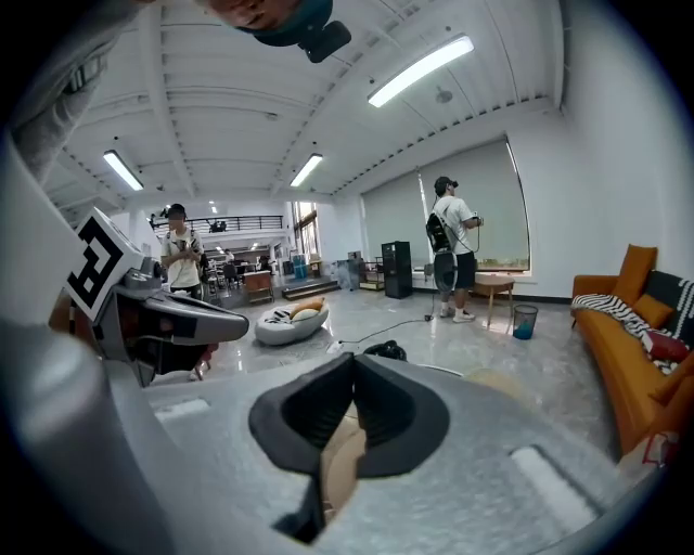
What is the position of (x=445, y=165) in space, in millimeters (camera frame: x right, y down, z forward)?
(1762, -2030, 2511)

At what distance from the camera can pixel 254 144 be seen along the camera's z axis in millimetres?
2007

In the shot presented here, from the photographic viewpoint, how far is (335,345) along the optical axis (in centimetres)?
154.5

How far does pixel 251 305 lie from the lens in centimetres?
356.0

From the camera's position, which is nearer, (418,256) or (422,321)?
(422,321)

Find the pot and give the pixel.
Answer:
(382, 351)

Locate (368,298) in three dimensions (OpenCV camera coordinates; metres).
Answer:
(0.329, 0.534, 3.265)

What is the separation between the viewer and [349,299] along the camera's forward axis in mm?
3376

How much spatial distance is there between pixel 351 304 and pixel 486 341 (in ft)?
7.286

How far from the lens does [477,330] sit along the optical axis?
4.587 ft

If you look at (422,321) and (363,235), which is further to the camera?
(363,235)

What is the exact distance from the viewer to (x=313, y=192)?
448.6cm

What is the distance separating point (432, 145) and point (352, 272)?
10.793ft

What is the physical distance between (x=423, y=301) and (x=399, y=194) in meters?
2.424

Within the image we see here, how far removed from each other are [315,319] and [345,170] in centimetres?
343.1

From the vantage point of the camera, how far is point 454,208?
58.54 inches

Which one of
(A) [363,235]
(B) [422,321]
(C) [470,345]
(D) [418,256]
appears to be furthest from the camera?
(A) [363,235]

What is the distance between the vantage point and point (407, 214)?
3371mm
